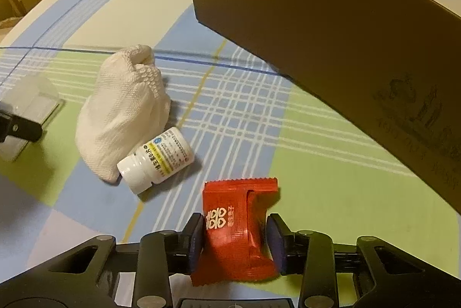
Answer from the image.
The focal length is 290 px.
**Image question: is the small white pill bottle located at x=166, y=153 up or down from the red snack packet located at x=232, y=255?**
Up.

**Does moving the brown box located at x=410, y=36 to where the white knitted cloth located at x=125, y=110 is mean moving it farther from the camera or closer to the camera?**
Farther.

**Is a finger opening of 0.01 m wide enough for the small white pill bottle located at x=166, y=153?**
No.

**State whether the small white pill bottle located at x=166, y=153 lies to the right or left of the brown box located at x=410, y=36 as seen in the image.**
Left.

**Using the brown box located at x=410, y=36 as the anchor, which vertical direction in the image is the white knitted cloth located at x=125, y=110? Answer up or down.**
Down.

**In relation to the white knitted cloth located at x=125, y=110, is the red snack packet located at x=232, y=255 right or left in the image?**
Right.

